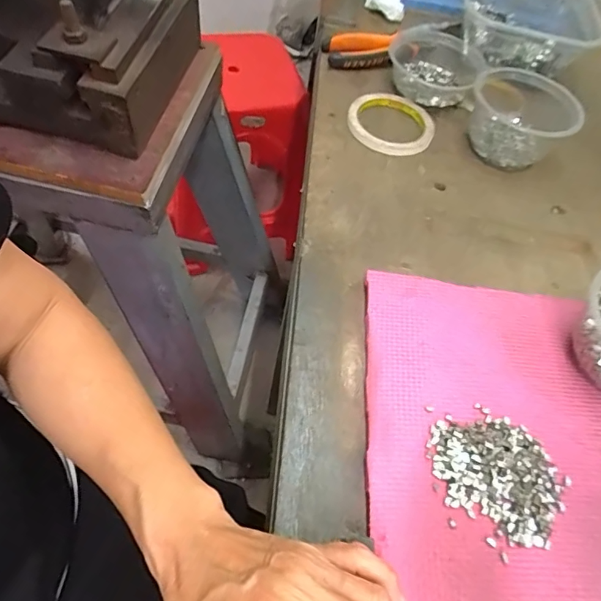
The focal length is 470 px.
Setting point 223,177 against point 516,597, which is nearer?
point 516,597

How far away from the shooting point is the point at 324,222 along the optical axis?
1.450 ft

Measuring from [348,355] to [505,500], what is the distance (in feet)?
0.479

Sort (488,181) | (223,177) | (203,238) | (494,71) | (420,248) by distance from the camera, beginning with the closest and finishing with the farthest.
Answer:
1. (420,248)
2. (488,181)
3. (494,71)
4. (223,177)
5. (203,238)

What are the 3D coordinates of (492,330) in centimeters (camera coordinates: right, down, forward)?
(15.8, 2.5, 38.3)

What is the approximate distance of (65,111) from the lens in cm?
48.0

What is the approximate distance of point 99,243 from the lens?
1.854 ft

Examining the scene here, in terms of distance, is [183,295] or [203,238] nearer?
[183,295]

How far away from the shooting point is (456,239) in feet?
1.492

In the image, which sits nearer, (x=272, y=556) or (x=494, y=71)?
(x=272, y=556)

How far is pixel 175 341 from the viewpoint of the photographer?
0.712 metres

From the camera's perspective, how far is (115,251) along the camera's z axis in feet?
1.876

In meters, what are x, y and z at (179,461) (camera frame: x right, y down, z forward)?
(-0.079, 0.105, 0.303)

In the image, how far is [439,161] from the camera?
0.514 m

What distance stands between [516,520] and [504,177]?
35.2cm

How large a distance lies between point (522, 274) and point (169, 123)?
419 mm

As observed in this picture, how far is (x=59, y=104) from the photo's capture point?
0.477m

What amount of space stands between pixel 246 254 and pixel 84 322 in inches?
25.89

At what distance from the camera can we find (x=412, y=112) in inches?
21.02

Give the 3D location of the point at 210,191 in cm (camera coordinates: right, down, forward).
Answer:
(-16.2, -19.7, 83.8)

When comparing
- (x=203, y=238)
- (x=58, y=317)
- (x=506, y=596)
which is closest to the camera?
(x=506, y=596)

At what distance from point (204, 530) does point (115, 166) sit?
388 mm

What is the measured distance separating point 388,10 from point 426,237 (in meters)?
0.382
